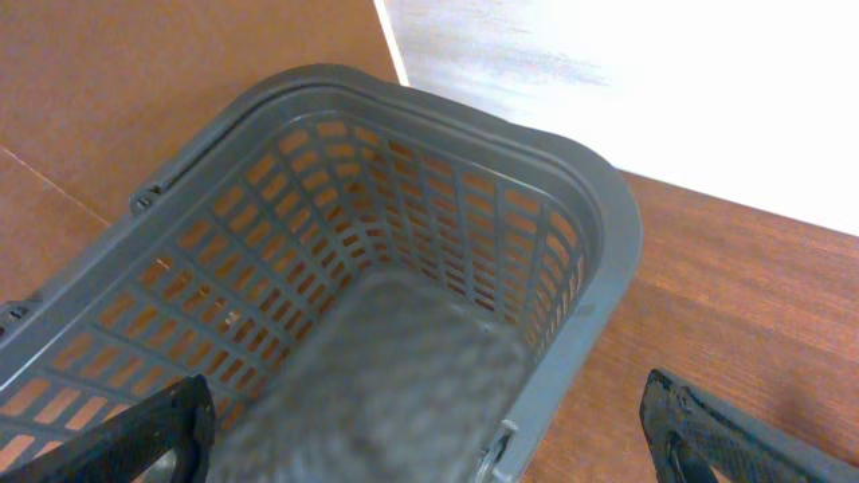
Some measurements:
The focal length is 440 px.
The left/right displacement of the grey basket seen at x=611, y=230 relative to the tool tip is 92 mm right.
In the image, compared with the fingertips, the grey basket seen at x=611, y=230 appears higher.
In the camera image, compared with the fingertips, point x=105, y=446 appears lower.
